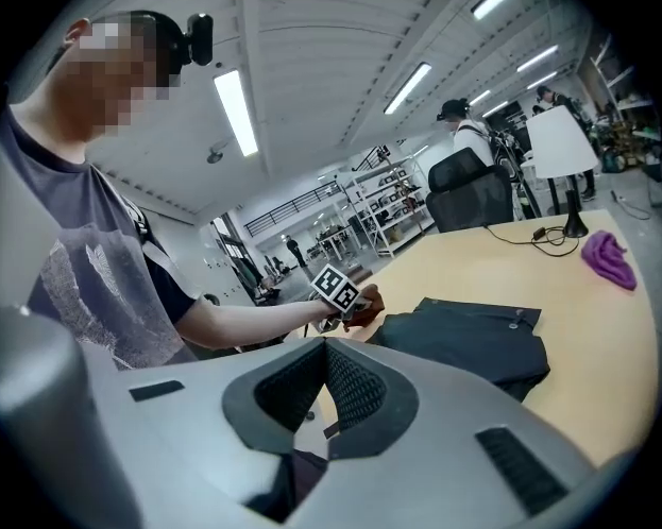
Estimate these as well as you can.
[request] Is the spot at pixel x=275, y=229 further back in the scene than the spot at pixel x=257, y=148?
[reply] Yes.
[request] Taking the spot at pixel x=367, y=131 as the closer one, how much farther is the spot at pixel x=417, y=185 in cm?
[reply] 70 centimeters.
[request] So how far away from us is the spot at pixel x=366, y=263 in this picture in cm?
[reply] 373 centimeters.
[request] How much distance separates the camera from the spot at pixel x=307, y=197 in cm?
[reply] 377 centimeters.
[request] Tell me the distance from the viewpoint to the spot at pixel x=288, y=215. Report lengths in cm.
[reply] 378 centimeters.
